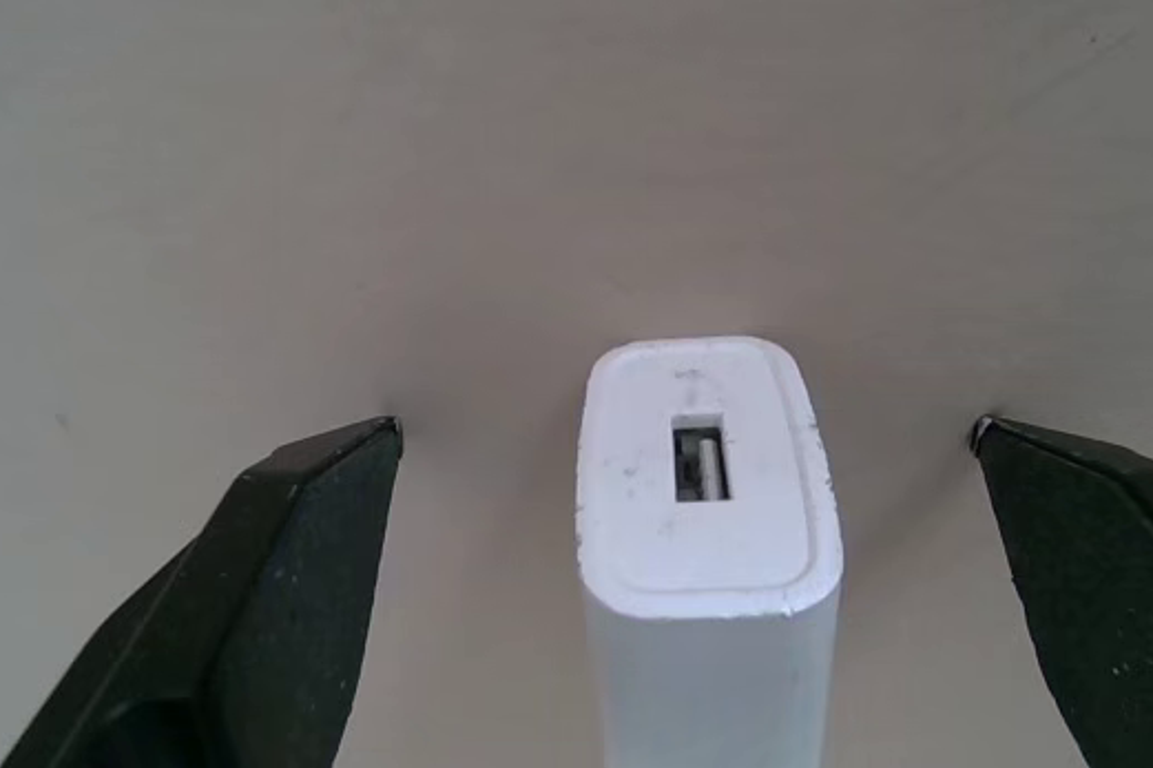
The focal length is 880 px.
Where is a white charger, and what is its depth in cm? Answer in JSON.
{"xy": [707, 587], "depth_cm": 7.6}
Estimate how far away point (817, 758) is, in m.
0.09
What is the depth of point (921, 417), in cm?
10.4
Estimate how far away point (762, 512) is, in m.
0.08
